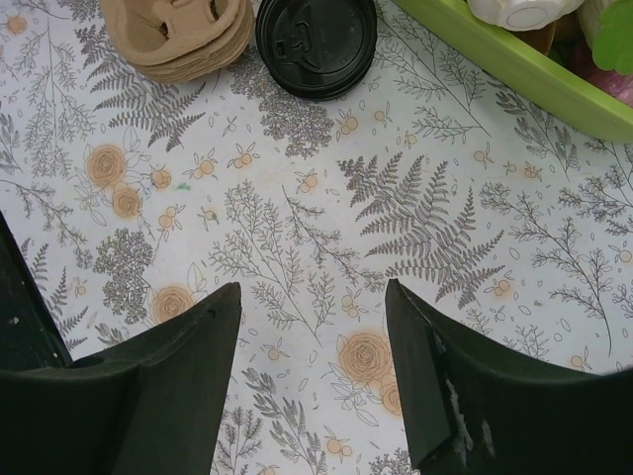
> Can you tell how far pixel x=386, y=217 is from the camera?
32.3 cm.
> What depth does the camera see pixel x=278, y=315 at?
32.9 cm.
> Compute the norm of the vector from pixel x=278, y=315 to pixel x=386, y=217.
12.2 cm.
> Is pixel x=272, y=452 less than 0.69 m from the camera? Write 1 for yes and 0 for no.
1
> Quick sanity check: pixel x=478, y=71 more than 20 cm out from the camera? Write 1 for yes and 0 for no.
1
